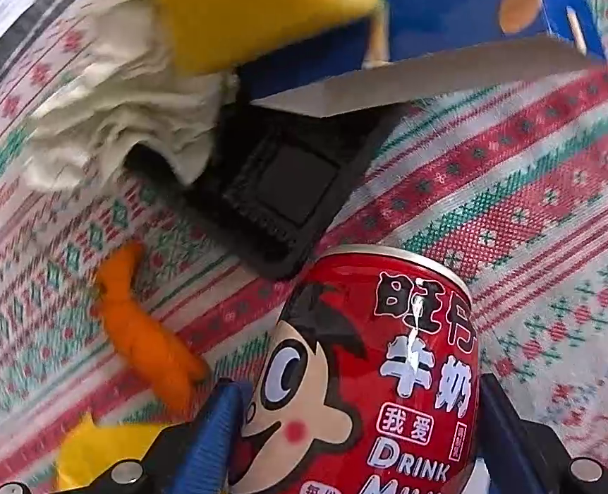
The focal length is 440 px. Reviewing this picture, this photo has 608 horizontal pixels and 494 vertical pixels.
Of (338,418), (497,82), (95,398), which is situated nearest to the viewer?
(338,418)

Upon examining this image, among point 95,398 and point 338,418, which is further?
point 95,398

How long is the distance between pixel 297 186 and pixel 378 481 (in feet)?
0.338

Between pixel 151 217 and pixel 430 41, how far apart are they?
0.440 feet

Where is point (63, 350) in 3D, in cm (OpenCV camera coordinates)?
(-12.1, 4.8, 18.9)

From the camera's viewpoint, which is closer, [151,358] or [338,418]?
[338,418]

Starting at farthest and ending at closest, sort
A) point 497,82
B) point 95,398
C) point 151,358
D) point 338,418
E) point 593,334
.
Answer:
point 95,398 → point 151,358 → point 593,334 → point 497,82 → point 338,418

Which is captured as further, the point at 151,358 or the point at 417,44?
the point at 151,358

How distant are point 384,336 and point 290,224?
0.072 m

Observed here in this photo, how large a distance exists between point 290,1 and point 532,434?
115 millimetres

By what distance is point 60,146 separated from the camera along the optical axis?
14.1 cm

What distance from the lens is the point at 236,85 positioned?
139mm

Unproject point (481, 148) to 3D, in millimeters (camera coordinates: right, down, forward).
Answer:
(63, -36, 145)

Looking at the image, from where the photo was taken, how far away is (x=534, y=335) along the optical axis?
0.132m

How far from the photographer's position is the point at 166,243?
17.8cm

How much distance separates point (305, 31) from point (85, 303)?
0.156 meters

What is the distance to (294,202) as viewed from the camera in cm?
15.2

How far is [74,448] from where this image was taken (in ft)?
0.517

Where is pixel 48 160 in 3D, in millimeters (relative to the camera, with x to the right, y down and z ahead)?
(-97, -34, 142)

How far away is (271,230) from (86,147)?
0.256 feet

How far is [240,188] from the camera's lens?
0.161 metres

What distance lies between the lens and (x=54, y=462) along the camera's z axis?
0.184 m

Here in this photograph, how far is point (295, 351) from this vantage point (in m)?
0.095
